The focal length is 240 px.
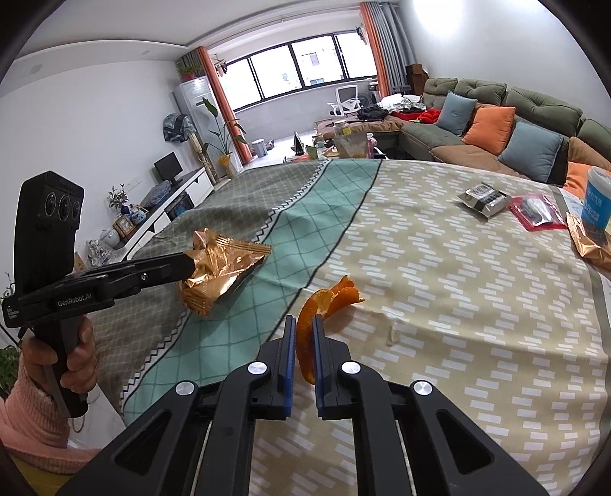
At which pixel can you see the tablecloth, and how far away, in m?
[439,286], 0.152 m

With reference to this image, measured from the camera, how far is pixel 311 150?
1149mm

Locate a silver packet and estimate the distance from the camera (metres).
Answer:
[483,198], 0.192 metres

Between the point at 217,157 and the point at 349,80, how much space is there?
3018mm

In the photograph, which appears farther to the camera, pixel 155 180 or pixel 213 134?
pixel 213 134

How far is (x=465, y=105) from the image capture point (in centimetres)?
121.4

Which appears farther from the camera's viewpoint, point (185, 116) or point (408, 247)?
point (185, 116)

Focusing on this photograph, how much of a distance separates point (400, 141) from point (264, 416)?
2.395 meters

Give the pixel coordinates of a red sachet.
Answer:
[537,211]

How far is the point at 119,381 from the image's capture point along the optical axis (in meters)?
0.154

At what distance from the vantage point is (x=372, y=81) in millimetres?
3379

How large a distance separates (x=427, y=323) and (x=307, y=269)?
10.9cm

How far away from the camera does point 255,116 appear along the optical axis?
13.382 ft

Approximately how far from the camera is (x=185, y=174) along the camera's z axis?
2.648 meters

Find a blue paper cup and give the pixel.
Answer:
[598, 205]

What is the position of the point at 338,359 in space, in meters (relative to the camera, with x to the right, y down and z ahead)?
(0.015, 0.038, 0.087)

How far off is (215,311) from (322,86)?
4923 millimetres

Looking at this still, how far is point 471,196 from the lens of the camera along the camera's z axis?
0.202 m

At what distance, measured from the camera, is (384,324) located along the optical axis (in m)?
0.142

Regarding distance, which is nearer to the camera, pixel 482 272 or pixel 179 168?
pixel 482 272

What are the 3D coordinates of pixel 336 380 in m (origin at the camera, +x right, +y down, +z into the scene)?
(0.012, 0.042, 0.076)
